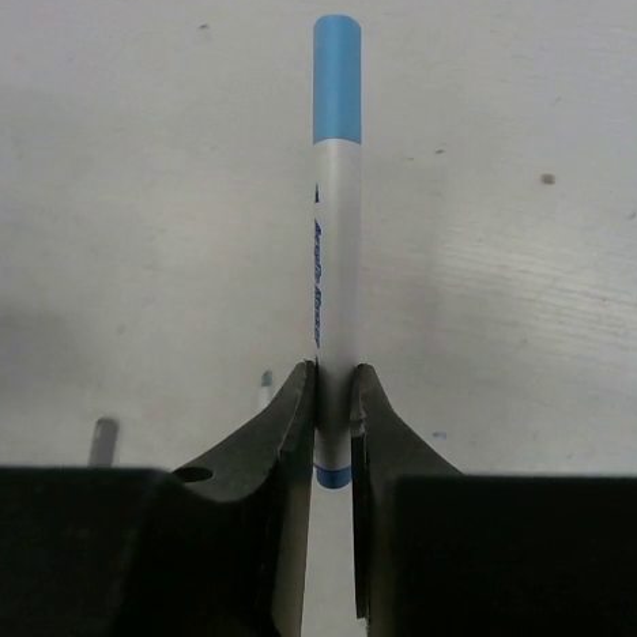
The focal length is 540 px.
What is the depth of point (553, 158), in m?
0.264
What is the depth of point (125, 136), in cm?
31.2
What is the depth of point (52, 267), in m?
0.326
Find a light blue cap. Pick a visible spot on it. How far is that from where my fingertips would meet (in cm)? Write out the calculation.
Where the fingertips would meet: pixel (337, 377), depth: about 14.9 cm
Light blue cap: pixel (336, 31), depth: about 12.7 cm
Ahead = object depth - fingertip depth = 12.7 - 14.9 = -2.2 cm
Right of the fingertips: about 0.1 cm
Down from the fingertips: about -8.5 cm
Straight-line distance = sqrt(ahead^2 + right^2 + down^2) = sqrt((-2.2)^2 + 0.1^2 + (-8.5)^2) = 8.8 cm
